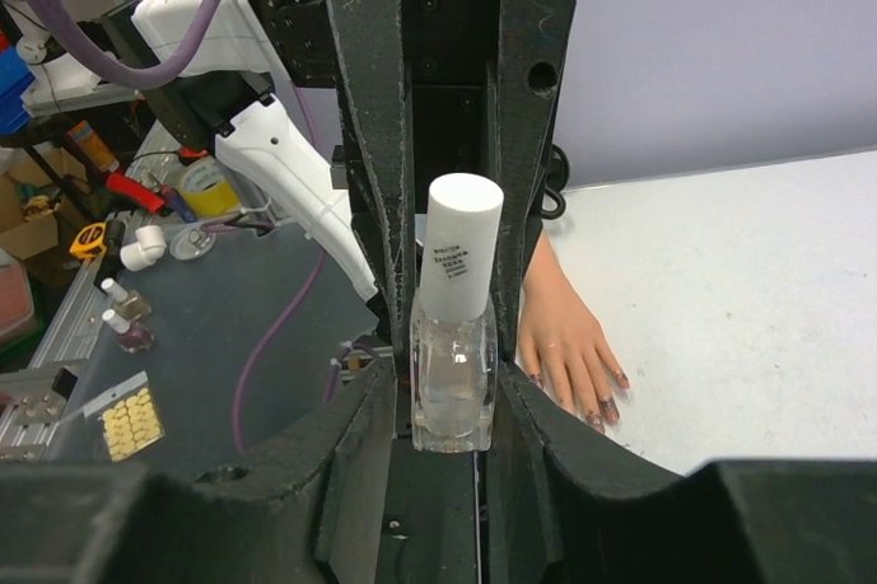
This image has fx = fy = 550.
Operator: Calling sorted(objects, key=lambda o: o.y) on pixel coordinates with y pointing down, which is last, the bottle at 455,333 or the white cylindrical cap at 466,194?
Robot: the bottle
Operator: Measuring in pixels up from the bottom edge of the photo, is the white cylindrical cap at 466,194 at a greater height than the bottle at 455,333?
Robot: yes
